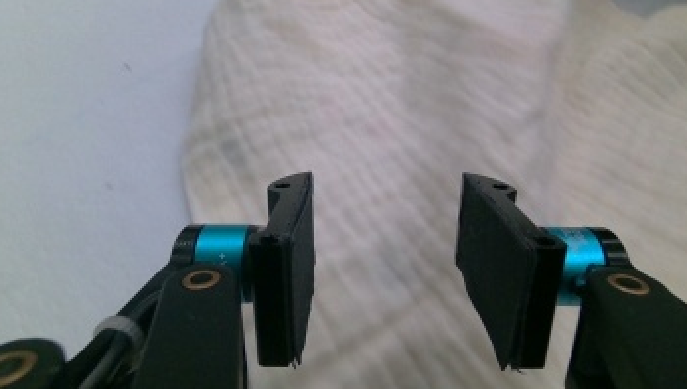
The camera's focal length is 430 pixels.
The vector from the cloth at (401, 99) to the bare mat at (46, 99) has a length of 156 millimeters.
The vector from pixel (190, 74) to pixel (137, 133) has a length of 39 millimeters.
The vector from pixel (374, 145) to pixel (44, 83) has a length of 149 millimeters.
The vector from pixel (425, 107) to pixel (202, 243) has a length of 138 millimeters.
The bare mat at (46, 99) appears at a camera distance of 185 millimeters.
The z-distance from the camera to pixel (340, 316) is 141 millimeters.
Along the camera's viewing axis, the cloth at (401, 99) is 195 millimeters out.
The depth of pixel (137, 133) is 177 millimeters.
